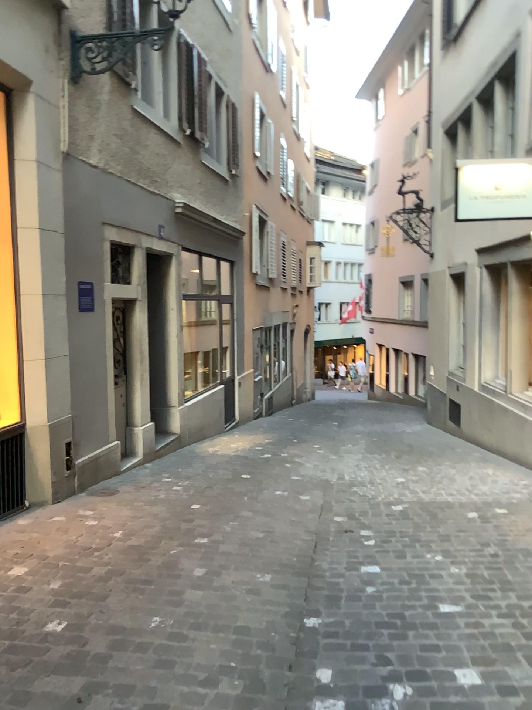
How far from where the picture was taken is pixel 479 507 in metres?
4.76

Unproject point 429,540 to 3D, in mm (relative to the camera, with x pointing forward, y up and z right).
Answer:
(4000, -1318, 1122)

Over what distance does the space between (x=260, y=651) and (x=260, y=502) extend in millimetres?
2412

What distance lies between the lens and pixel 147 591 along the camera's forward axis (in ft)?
10.3

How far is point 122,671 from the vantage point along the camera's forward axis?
93.9 inches

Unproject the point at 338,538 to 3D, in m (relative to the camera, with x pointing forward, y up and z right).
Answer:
(4.11, -1.33, 0.51)

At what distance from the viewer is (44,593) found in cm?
308

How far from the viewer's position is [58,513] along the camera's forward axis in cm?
450

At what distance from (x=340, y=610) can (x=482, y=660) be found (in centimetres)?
73

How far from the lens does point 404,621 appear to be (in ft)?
9.38

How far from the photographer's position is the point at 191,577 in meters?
3.34

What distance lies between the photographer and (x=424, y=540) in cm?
400

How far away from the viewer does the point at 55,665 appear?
7.92ft

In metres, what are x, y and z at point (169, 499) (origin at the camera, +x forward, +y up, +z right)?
(4.95, -1.28, -0.81)
